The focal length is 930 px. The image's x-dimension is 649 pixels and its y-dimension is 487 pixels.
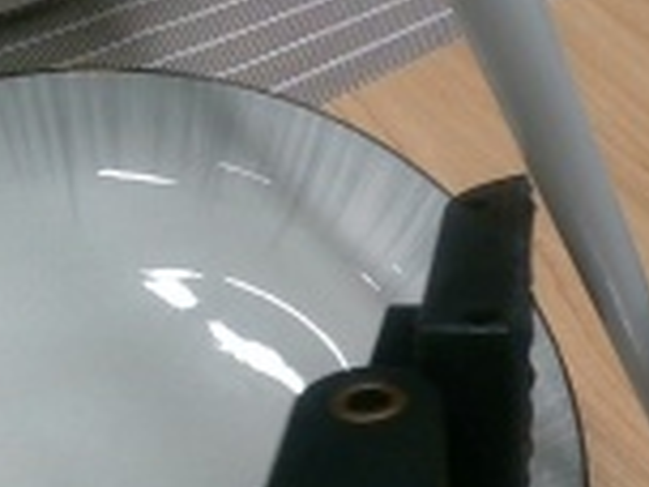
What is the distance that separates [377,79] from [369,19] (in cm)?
2.9

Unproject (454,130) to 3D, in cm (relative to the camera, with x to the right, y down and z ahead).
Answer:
(4.1, -3.5, 28.8)

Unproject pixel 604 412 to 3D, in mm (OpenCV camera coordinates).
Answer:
(73, 44, 235)

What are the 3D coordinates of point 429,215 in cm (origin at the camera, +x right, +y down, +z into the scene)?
(2.5, -0.7, 21.7)

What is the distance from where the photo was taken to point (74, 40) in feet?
0.95

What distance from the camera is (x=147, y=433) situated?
210 mm

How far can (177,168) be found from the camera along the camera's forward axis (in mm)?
232

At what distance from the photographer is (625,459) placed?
228 mm

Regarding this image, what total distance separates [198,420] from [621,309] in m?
0.14

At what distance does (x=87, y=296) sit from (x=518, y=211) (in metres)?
0.15

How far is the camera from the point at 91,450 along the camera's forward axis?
0.21m

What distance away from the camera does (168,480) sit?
205 millimetres

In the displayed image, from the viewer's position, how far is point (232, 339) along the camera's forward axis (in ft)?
0.73

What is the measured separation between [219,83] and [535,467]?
0.11 m

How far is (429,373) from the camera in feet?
0.25

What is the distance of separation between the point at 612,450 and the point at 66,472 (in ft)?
0.41

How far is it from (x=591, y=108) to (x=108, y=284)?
16.6 centimetres

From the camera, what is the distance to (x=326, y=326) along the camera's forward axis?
0.736 feet
